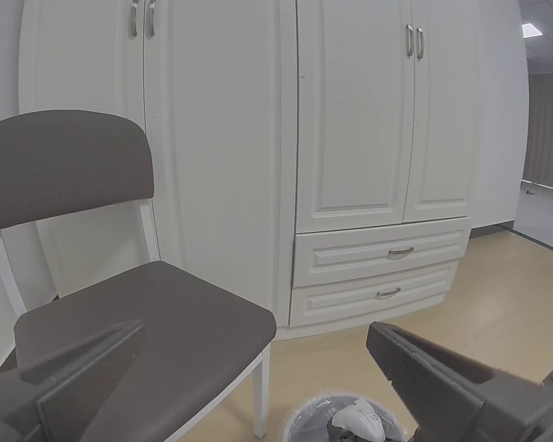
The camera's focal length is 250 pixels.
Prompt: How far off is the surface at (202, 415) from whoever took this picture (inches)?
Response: I'd say 11.7 inches.

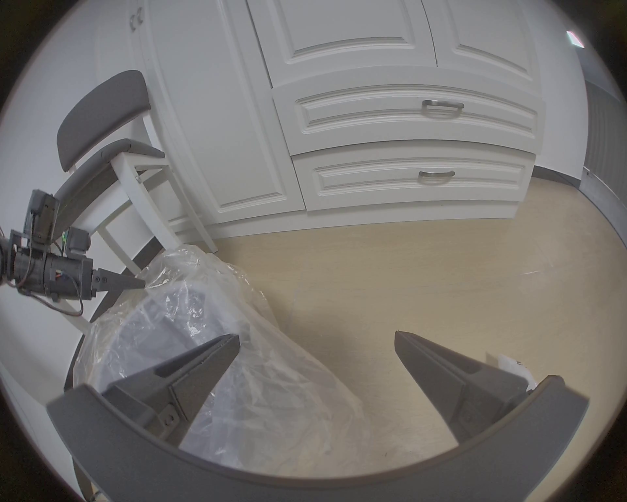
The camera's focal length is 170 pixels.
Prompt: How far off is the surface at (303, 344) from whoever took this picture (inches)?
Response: I'd say 12.6 inches.

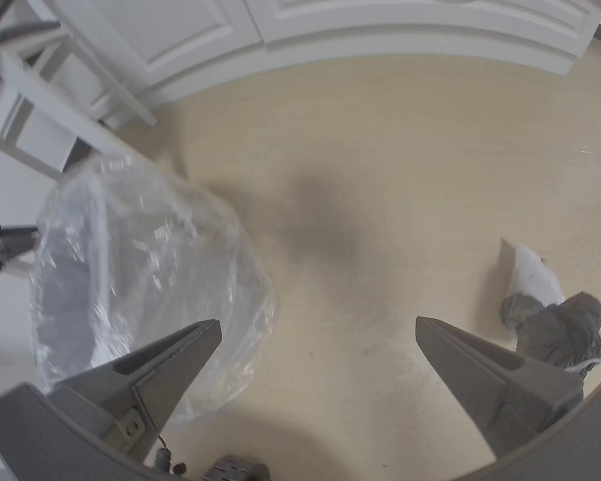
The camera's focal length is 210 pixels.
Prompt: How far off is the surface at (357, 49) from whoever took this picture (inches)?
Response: I'd say 13.9 inches.

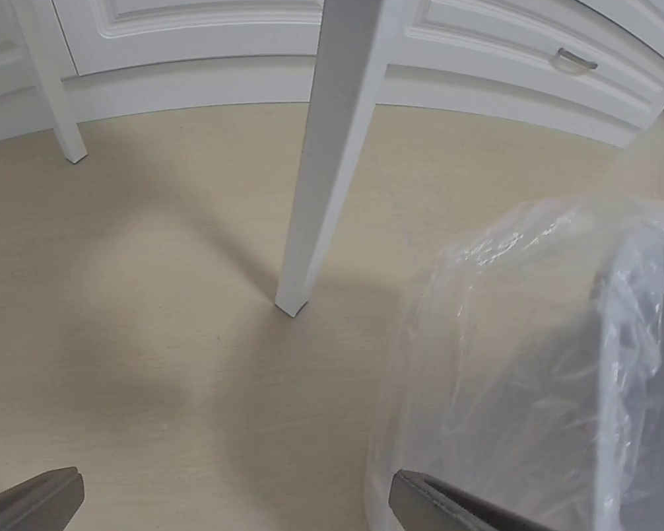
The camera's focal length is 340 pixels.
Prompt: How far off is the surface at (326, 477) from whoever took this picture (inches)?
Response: I'd say 10.3 inches.

